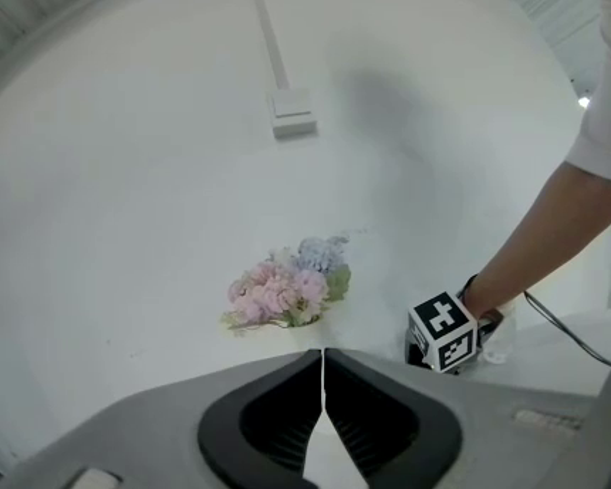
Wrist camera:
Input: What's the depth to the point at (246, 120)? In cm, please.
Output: 42.4
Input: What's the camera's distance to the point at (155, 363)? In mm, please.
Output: 391
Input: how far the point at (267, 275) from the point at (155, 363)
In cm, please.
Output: 34.9
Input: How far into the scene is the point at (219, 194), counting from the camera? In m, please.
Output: 0.415
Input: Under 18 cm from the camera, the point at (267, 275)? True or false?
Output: false
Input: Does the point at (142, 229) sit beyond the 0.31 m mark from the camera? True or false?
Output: true
